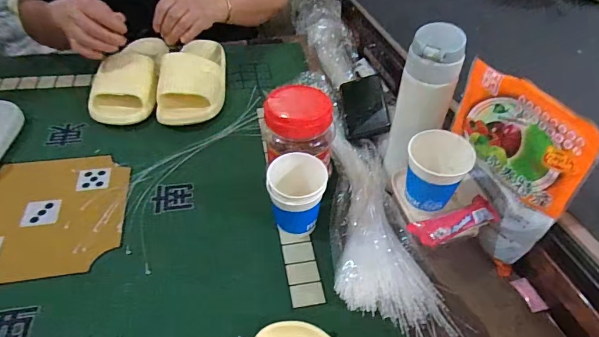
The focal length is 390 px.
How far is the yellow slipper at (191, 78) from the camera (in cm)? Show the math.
Edges: (192, 41), (192, 125)
Actual size across the view ≈ 15.2 cm
Size in pixels = 125 - 41 = 84 px
Depth = focal length * actual size / size in pixels = 390 * 15.2 / 84 = 70.6 cm
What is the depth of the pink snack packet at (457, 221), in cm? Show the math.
Edges: (415, 237), (492, 206)
Actual size across the view ≈ 9.6 cm
Size in pixels = sqrt((492 - 415)^2 + (237 - 206)^2) = 83 px
Depth = focal length * actual size / size in pixels = 390 * 9.6 / 83 = 45.1 cm
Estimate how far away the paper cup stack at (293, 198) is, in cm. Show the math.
Edges: (297, 152), (297, 235)
Actual size across the view ≈ 10.4 cm
Size in pixels = 235 - 152 = 83 px
Depth = focal length * actual size / size in pixels = 390 * 10.4 / 83 = 48.9 cm
